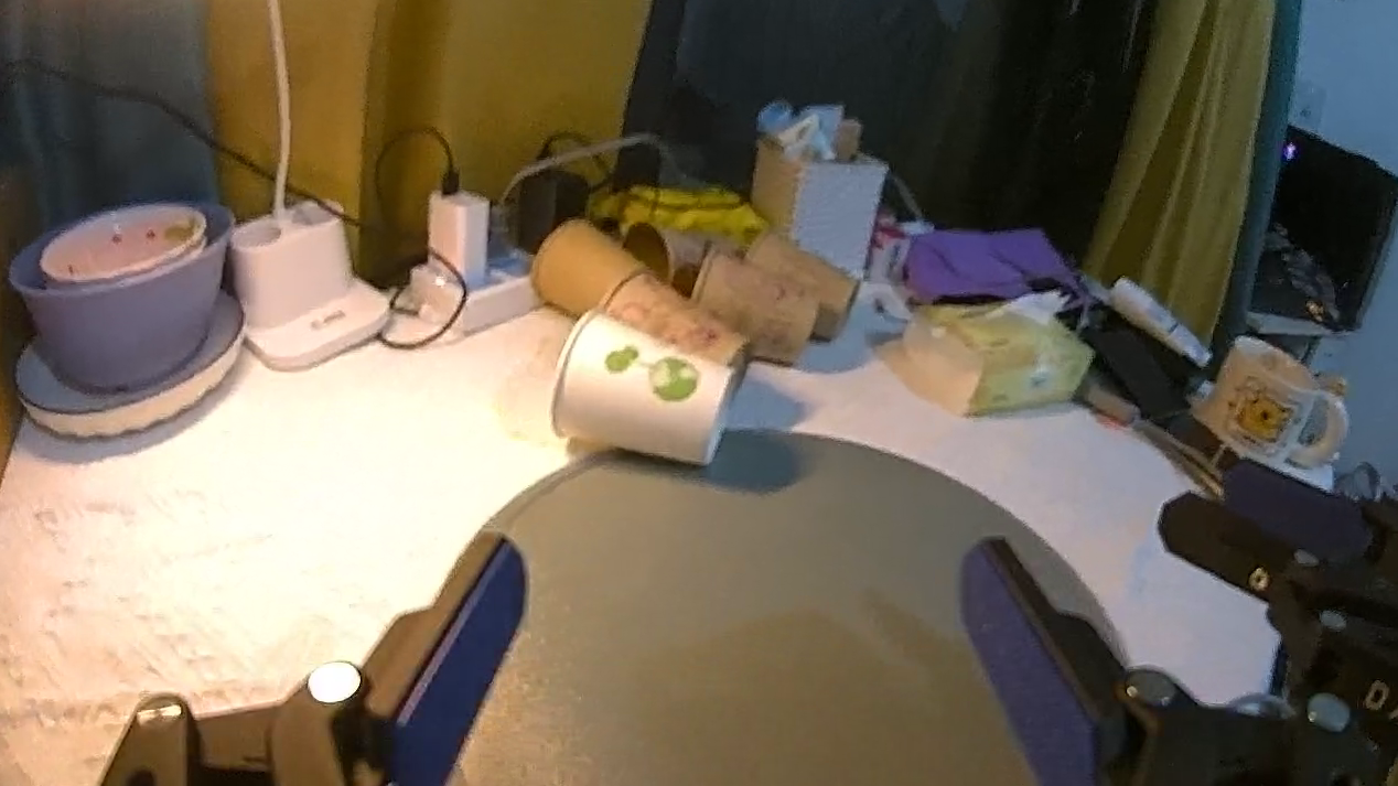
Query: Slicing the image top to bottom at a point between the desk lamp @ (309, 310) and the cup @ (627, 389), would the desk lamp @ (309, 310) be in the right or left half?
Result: Left.
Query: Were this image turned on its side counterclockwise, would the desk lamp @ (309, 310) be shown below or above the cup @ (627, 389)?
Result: Below.
